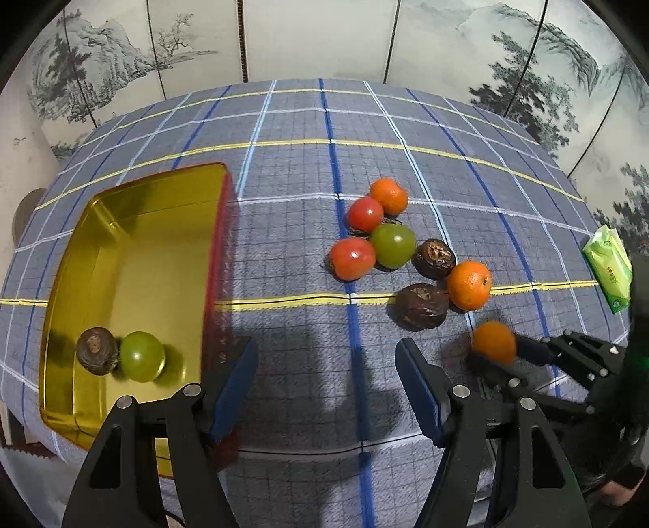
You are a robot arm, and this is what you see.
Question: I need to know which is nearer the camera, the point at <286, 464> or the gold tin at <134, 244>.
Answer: The point at <286, 464>, it seems.

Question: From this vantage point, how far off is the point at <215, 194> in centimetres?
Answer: The point at <215, 194> sits about 22.0 cm away.

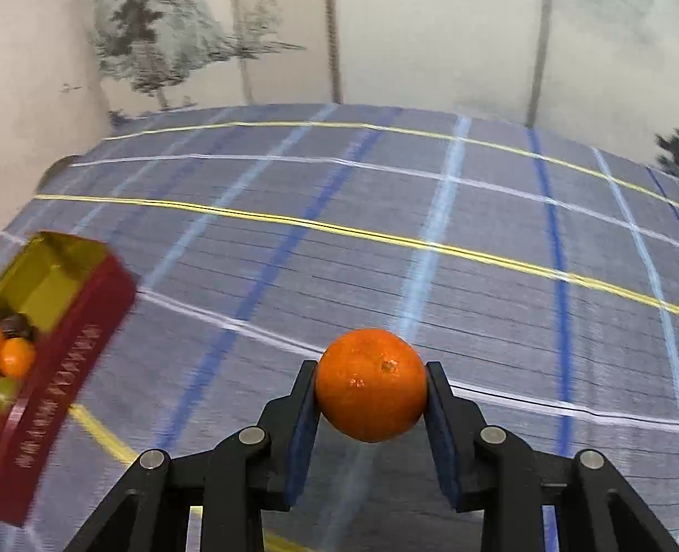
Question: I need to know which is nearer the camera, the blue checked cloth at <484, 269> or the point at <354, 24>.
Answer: The blue checked cloth at <484, 269>, it seems.

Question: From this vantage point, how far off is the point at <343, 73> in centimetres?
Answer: The point at <343, 73> sits about 75.7 cm away.

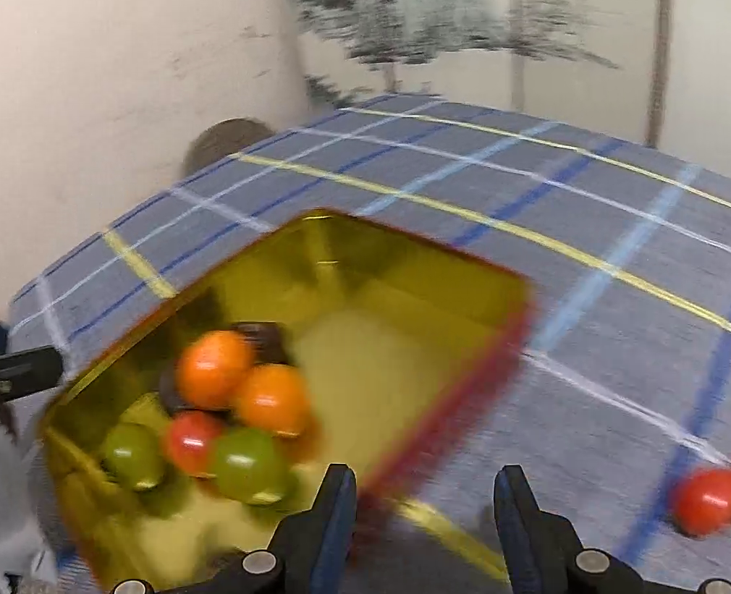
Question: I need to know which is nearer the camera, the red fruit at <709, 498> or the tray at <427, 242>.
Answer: The red fruit, it seems.

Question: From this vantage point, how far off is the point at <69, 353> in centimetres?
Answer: The point at <69, 353> sits about 32.4 cm away.

